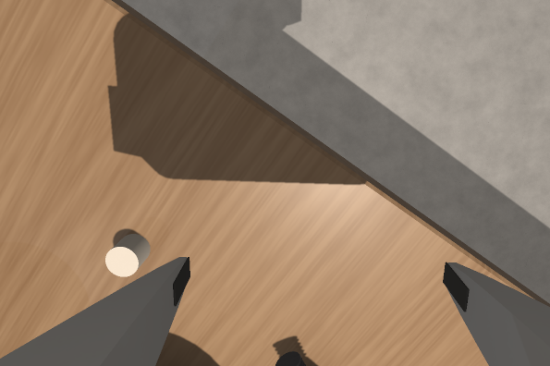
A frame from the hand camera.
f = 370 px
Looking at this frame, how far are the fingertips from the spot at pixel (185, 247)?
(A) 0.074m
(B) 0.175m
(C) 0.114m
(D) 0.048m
(C) 0.114m
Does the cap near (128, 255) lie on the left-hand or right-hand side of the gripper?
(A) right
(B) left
(B) left
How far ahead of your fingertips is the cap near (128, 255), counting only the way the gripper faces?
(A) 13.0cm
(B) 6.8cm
(B) 6.8cm
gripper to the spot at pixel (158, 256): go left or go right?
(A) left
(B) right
(A) left
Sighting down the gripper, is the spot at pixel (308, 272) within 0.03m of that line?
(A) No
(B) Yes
(A) No
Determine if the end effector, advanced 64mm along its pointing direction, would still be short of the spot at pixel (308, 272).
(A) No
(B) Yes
(B) Yes
